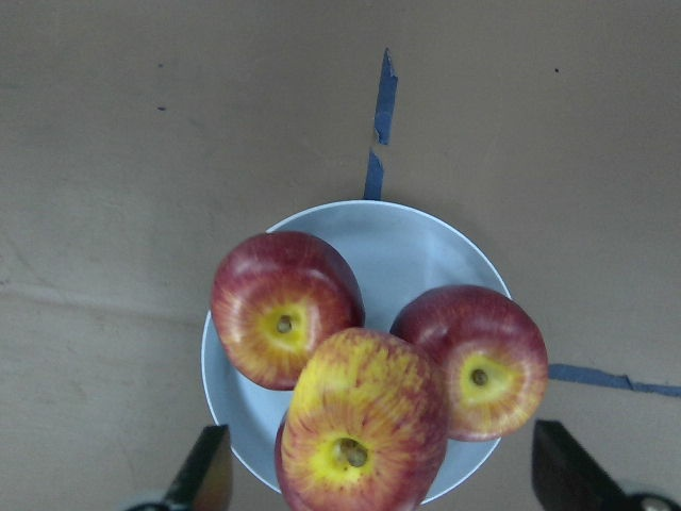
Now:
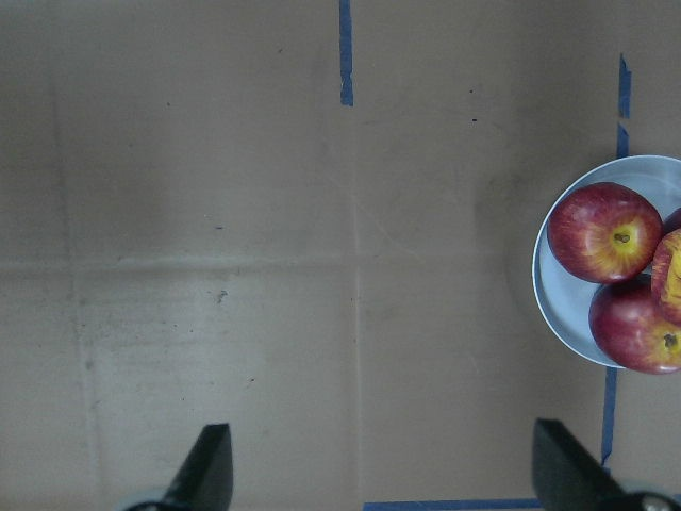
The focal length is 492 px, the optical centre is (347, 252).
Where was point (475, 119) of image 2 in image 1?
[162, 108]
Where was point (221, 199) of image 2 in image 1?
out of view
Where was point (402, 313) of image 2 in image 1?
[32, 368]
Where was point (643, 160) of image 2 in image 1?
[381, 208]
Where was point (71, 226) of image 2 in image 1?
out of view
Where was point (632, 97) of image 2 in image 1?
[396, 115]
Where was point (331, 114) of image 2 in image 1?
out of view
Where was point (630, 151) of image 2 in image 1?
[383, 193]
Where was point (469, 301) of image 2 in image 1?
[129, 368]
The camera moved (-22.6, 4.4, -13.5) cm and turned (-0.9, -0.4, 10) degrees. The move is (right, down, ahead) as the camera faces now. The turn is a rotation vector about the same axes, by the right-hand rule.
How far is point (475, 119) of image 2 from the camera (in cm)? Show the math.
Same point in image 1: (162, 108)
Lens distortion: small
With the camera's turn undone = (162, 108) rotated by (0.9, 0.4, -10) degrees = (142, 134)
Parallax in x = 142 - 475 = -333 px
Pixels from centre = 142 - 347 = -205 px
Depth = (focal length * move right - pixels from centre * move ahead) / parallax = (492 * (-22.6) - (-205) * (-13.5)) / (-333) = (-11119.2 - 2767.5) / (-333) = -13886.7 / (-333) = 41.7 cm
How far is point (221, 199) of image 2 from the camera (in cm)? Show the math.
Same point in image 1: out of view, so can't triangulate
Depth by eye ~ 42.4 cm
